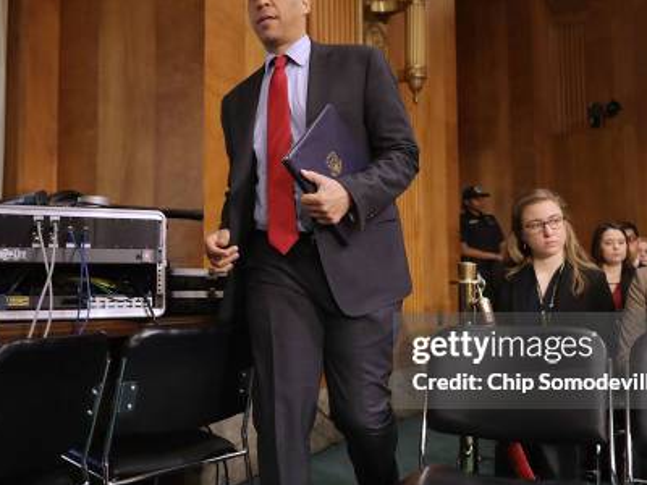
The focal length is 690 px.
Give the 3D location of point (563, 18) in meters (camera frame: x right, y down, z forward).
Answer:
(2.58, -2.41, 7.55)

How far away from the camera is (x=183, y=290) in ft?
6.79

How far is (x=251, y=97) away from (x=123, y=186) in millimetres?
1277

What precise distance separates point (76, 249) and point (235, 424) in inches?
48.5

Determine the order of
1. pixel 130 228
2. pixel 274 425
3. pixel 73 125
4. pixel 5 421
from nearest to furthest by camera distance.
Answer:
pixel 5 421 → pixel 274 425 → pixel 130 228 → pixel 73 125

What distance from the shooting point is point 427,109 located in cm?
443

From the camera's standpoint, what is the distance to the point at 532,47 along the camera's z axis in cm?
700

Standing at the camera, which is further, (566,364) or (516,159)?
(516,159)

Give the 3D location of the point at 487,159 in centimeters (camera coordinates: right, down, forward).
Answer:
(163, -83, 693)

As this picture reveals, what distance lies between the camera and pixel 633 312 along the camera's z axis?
2.15m

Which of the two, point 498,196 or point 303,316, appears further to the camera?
point 498,196

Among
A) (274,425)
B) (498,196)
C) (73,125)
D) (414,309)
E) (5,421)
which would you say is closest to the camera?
(5,421)

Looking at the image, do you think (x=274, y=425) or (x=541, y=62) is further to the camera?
(x=541, y=62)

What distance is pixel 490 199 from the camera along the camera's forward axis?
6.92 meters

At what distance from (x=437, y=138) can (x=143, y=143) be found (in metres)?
2.26

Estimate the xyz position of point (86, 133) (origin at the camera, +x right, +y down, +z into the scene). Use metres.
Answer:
(-1.04, -0.48, 3.00)

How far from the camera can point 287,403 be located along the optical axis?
5.12 ft

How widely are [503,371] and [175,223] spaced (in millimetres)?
1505

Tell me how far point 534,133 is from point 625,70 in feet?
3.98

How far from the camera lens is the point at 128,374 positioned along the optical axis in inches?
60.6

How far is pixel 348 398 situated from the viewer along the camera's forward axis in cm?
160

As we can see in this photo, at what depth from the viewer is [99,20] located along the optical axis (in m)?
3.00

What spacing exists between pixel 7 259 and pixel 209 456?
702mm
